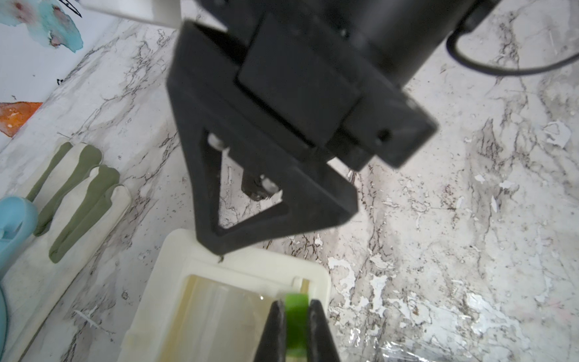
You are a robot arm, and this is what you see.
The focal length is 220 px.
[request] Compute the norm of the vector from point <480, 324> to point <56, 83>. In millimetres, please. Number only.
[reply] 513
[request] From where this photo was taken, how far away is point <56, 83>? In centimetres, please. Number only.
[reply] 29.6
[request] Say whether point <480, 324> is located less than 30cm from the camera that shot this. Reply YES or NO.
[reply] YES
